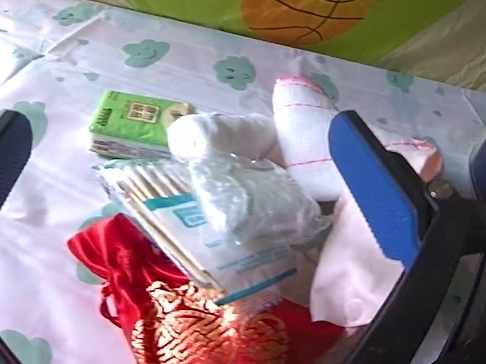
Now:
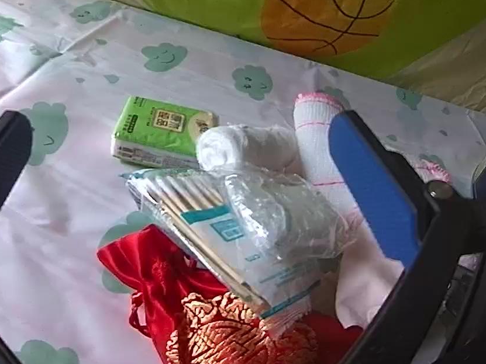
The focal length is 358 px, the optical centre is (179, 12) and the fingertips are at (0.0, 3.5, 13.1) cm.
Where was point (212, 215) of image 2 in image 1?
[177, 202]
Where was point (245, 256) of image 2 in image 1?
[207, 242]
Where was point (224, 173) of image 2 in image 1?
[189, 159]
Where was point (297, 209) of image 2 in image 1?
[261, 193]
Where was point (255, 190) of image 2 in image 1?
[218, 174]
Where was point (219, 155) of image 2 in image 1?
[188, 142]
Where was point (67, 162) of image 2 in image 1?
[45, 158]
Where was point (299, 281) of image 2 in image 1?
[264, 268]
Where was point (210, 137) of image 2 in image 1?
[180, 125]
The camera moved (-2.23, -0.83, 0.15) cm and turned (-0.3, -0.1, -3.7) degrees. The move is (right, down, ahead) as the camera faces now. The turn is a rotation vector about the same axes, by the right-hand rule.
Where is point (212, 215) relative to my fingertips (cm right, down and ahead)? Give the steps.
In image 1: (177, 202)
Lens distortion: too large to triangulate
Estimated depth ≈ 14.8 cm
Right of the camera ≈ 1.6 cm
Down from the camera ≈ 9.5 cm
Offset = (right, down, depth) - fingertips = (1.6, 9.5, 14.8) - (0.0, 3.5, 13.1) = (1.6, 6.0, 1.7) cm
Would closing now pinch that exact spot? no
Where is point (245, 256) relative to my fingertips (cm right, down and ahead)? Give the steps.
In image 1: (207, 242)
Lens distortion: too large to triangulate
Estimated depth ≈ 12.2 cm
Right of the camera ≈ 2.8 cm
Down from the camera ≈ 10.2 cm
Offset = (right, down, depth) - fingertips = (2.8, 10.2, 12.2) - (0.0, 3.5, 13.1) = (2.8, 6.7, -0.9) cm
Would closing now pinch that exact spot? no
